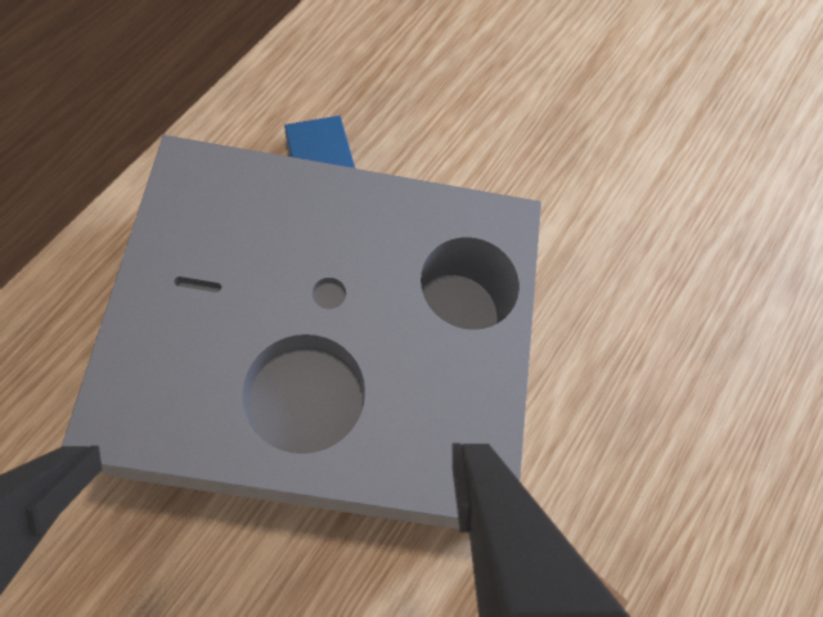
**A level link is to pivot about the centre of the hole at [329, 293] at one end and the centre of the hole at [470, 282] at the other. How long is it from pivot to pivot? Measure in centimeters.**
6.1 cm

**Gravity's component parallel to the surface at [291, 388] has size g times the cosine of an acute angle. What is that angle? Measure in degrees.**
90 degrees

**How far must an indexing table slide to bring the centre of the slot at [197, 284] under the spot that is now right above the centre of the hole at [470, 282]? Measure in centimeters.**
11.5 cm

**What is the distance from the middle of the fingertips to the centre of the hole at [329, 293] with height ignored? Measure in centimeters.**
8.2 cm

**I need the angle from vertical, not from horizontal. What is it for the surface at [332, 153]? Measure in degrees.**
90 degrees

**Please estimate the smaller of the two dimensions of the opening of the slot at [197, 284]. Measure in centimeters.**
0.4 cm

